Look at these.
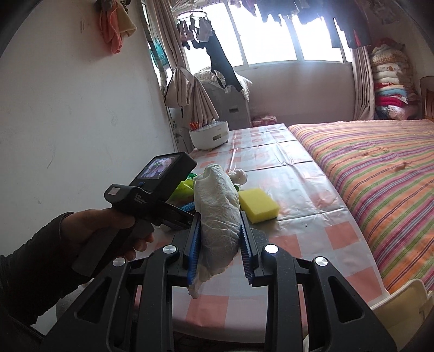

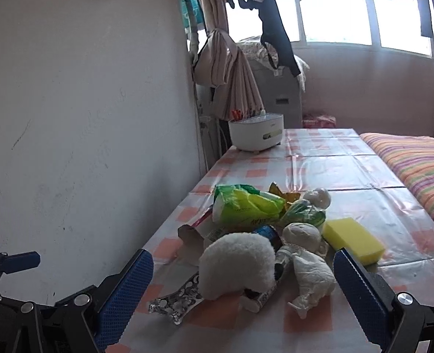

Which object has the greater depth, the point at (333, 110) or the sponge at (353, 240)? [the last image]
The point at (333, 110)
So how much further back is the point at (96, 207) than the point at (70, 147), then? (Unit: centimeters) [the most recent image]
~7 centimetres
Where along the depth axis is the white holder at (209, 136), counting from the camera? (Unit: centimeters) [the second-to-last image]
~81 centimetres
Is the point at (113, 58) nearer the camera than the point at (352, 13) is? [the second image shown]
Yes
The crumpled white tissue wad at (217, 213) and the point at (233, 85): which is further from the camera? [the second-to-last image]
The point at (233, 85)
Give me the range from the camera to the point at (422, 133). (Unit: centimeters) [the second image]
~163 centimetres
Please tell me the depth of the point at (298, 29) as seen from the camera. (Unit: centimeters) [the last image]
~169 centimetres
